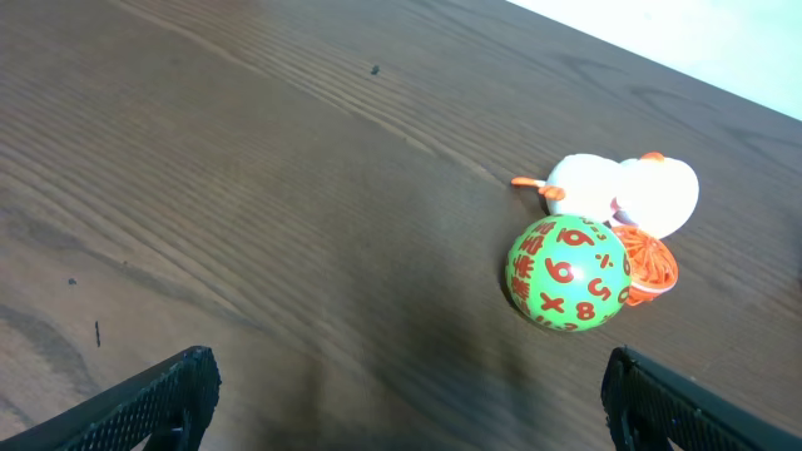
Along the camera's axes (x forward, y left, z up), how many centimeters is the duck from the gripper's fingertips in x, in y, and in z? Make each value positive if it lies on that axis's positive side of the fingertips.
(17.2, -14.9, 5.6)
